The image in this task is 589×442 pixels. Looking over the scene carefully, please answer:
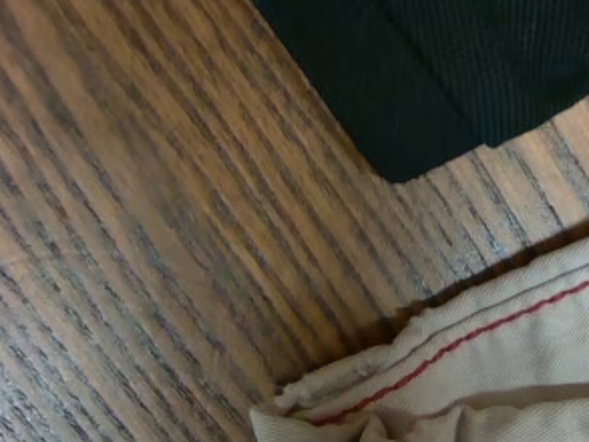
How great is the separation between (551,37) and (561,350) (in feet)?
0.159

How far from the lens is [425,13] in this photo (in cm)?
9.1

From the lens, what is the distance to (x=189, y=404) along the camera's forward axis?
0.102m

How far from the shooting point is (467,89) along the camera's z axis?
0.304ft

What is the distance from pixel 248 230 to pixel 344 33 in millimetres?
32

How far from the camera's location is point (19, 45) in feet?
0.325

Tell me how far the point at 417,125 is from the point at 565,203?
0.028 meters

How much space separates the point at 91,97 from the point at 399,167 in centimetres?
4.5

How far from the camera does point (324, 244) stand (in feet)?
0.327

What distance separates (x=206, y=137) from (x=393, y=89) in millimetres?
28

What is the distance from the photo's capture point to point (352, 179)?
9.9 centimetres

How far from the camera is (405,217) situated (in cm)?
9.9

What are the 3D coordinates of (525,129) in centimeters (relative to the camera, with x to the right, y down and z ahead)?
(3.5, -1.4, 9.6)

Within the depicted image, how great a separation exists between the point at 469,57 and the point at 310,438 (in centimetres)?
6.2

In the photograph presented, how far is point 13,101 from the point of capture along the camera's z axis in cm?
10.0

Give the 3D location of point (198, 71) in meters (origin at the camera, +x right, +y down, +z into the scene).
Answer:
(-0.013, -0.021, 0.099)

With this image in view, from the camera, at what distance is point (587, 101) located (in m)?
0.097

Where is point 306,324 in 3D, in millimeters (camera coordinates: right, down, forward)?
(2, 16, 101)
